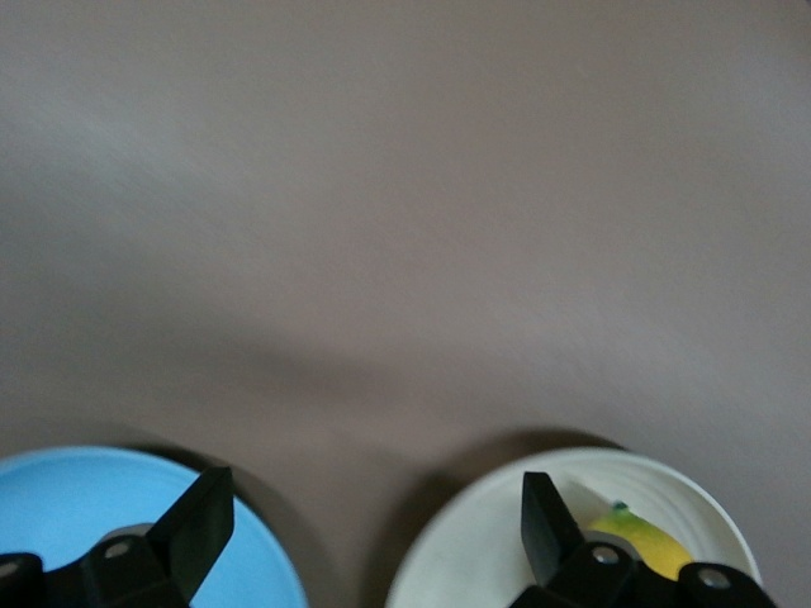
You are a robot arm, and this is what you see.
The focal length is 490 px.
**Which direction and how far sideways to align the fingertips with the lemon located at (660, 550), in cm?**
13.0 centimeters to the right.

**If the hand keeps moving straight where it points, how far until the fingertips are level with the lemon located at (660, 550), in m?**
Roughly 0.063 meters.

